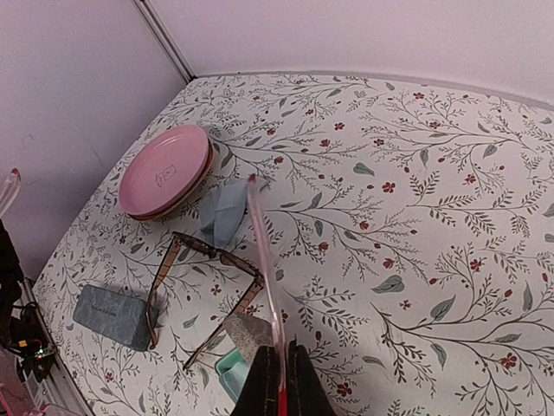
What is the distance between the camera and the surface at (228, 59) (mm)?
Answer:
680 millimetres.
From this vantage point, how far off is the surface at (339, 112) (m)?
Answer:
0.458 metres.
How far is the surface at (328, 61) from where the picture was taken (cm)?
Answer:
54.5 centimetres.
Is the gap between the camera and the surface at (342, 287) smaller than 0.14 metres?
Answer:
No.
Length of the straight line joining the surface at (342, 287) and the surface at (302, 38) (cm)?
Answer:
47.9 centimetres.
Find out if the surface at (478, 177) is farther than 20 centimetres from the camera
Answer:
Yes.
